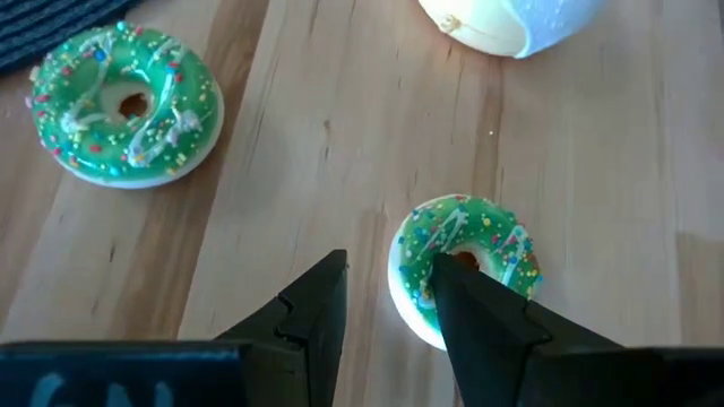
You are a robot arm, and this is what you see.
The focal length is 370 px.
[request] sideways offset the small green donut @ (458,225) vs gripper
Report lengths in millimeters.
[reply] 18 mm to the right
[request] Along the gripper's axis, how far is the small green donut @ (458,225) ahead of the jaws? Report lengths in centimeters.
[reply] 0.6 cm
